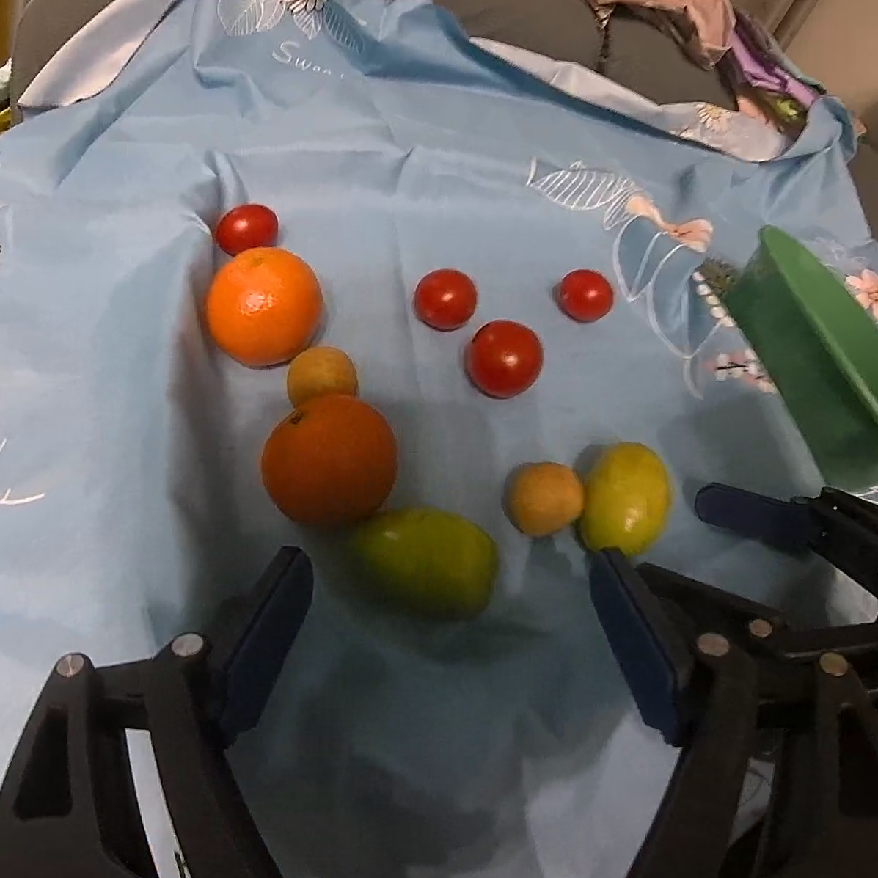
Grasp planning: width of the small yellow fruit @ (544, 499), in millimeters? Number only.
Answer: 27
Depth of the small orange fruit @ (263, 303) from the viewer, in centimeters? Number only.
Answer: 14.0
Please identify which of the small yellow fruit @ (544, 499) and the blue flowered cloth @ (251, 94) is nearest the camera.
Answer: small yellow fruit
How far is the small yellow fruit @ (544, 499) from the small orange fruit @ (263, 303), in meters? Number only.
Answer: 0.117
